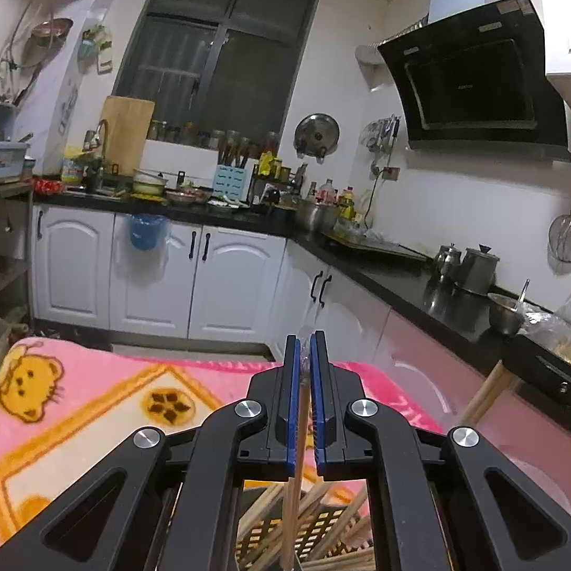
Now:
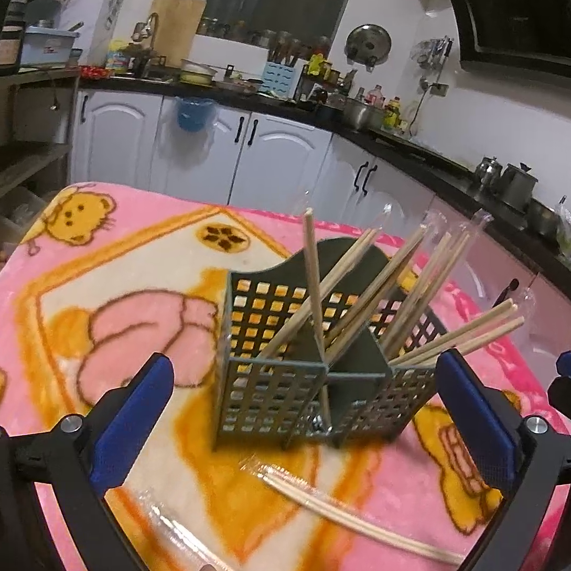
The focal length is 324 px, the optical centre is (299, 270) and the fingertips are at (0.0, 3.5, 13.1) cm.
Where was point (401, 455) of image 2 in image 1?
out of view
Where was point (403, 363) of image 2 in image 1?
[331, 564]
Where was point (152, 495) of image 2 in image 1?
out of view
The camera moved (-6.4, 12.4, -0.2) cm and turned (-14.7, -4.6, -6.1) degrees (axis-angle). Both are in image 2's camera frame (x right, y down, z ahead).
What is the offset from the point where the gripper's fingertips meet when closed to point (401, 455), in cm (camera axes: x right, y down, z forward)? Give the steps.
Match in image 1: out of view, so can't triangulate
Estimated depth ≈ 26.3 cm
Right of the camera ≈ 9.8 cm
Down from the camera ≈ 17.8 cm
From the fingertips = (right, down, depth) − fingertips = (9.8, 17.8, 26.3) − (0.0, 3.5, 13.1) = (9.8, 14.3, 13.2) cm
If I closed now, would that point be between the fingertips? no
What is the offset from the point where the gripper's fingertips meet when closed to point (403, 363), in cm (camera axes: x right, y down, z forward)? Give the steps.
Match in image 1: (331, 564)
Lens distortion: too large to triangulate
Estimated depth ≈ 25.1 cm
Right of the camera ≈ 8.7 cm
Down from the camera ≈ 7.7 cm
From the fingertips = (right, down, depth) − fingertips = (8.7, 7.7, 25.1) − (0.0, 3.5, 13.1) = (8.7, 4.2, 12.0) cm
If I closed now, would that point be between the fingertips? no
